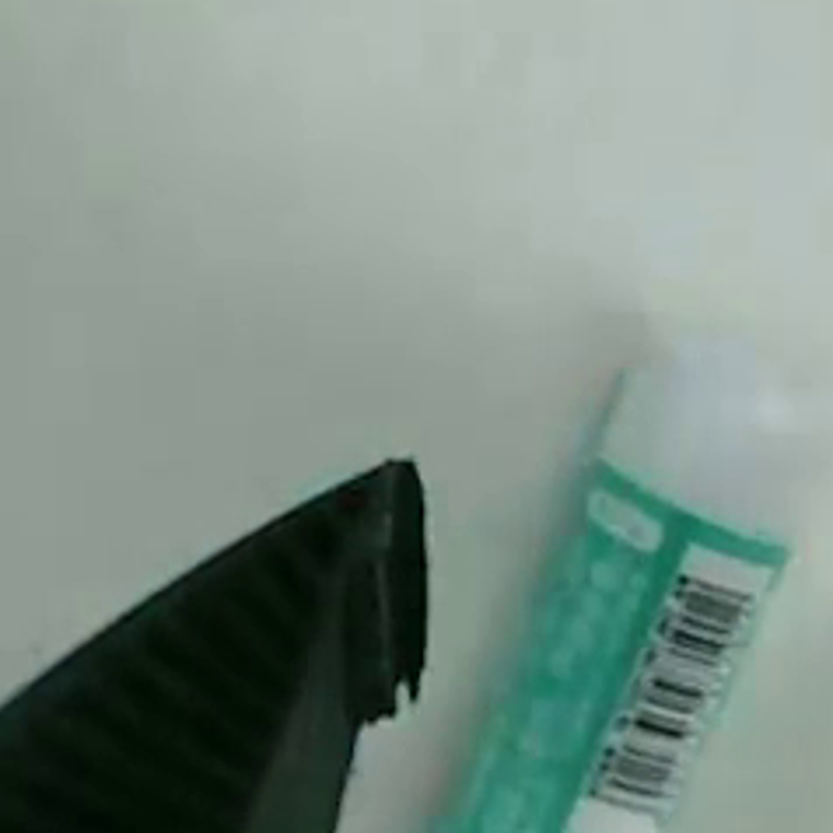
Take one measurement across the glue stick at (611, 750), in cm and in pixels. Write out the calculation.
Real size ≈ 1.9 cm
Opposite edges: (498, 703), (688, 783)
Size in pixels = √((688 − 498)² + (783 − 703)²) = 206 px
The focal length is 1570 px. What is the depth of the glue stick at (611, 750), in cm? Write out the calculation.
Depth = focal length × real size ÷ size in pixels = 1570 × 1.9 ÷ 206 = 14.5 cm
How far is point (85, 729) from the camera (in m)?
0.099
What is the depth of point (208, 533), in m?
0.172
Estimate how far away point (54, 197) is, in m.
0.177
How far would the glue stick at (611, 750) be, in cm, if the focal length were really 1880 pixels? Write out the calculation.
Depth = focal length × real size ÷ size in pixels = 1880 × 1.9 ÷ 206 = 17.3 cm
